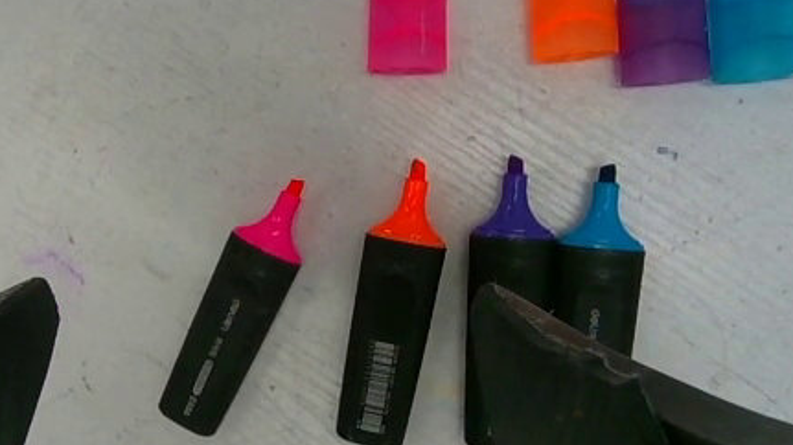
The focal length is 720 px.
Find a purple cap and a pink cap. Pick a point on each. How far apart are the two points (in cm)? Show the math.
Purple cap: at (661, 17), depth ≈ 22.3 cm
Pink cap: at (407, 8), depth ≈ 23.9 cm
Difference in the image plane ≈ 7.7 cm
Depth difference = 23.9 − 22.3 = 1.6 cm
Total distance = √(difference in the image plane² + depth difference²) = √(7.7² + 1.6²) = 7.9 cm
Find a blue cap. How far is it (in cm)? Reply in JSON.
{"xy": [755, 17], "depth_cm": 21.8}
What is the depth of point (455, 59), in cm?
25.0
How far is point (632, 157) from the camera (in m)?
0.240
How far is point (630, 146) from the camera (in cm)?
24.0
